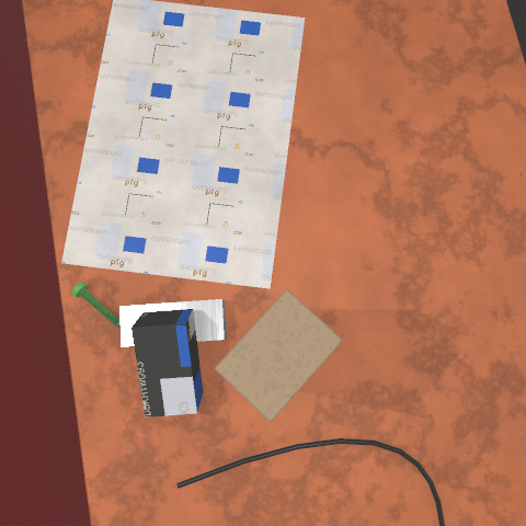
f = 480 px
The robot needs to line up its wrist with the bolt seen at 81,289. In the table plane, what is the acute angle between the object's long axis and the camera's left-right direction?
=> ~40 deg
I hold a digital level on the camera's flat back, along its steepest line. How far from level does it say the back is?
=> ~9 deg
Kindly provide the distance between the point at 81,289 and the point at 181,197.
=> ~5.2 inches
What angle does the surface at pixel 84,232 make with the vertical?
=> ~90 deg
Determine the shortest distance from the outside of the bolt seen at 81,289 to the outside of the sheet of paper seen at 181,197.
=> ~0.7 inches
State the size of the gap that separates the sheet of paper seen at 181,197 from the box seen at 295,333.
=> ~1.0 inches
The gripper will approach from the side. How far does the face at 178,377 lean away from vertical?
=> ~67 deg
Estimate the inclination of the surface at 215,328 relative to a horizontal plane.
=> ~0 deg
